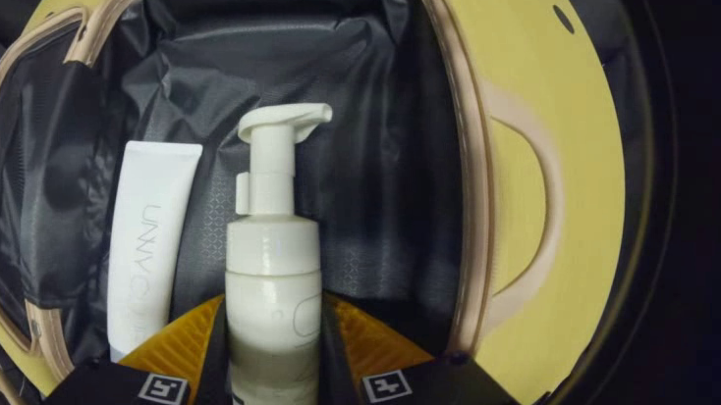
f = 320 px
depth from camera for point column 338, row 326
Roughly 4.5 in from the viewpoint.
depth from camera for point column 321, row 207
Roughly 7.5 in from the viewpoint.
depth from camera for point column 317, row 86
Roughly 7.9 in from the viewpoint.
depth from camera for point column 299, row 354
Roughly 4.3 in from the viewpoint.
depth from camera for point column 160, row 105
Roughly 7.5 in from the viewpoint.
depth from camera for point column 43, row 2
Roughly 8.2 in from the viewpoint.
